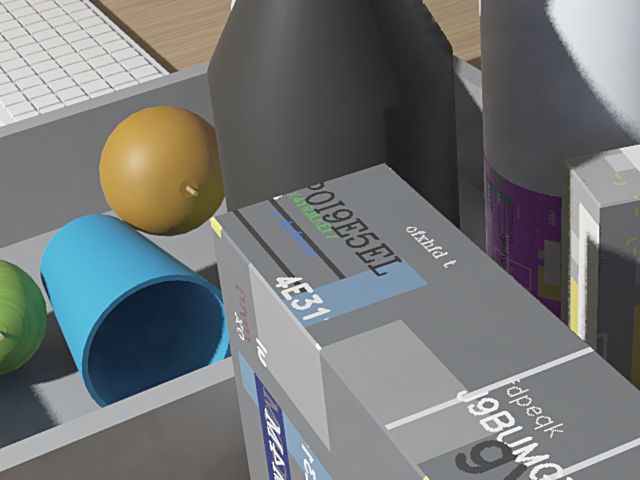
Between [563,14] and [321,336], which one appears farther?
[563,14]

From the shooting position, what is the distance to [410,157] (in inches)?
18.56

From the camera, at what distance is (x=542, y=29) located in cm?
51.2

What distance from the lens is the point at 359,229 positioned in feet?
1.364

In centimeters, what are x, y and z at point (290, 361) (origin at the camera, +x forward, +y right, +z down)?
(39.6, -0.8, 3.5)

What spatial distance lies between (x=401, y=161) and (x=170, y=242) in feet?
1.252

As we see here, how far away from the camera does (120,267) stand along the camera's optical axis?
669 mm

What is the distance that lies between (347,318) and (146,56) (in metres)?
0.692

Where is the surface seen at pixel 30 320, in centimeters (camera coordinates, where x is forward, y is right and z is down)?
(70.0, -14.7, 4.1)

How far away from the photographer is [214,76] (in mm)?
480

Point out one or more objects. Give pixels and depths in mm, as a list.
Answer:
- cup (139,325): 739 mm

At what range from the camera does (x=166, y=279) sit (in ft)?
2.154

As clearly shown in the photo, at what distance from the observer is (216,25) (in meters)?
1.109

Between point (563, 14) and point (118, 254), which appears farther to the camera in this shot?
point (118, 254)

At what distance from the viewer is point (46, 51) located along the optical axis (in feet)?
3.481

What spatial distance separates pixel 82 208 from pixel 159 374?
0.184 meters

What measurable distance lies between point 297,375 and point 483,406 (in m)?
0.070

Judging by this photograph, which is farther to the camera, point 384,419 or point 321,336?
point 321,336
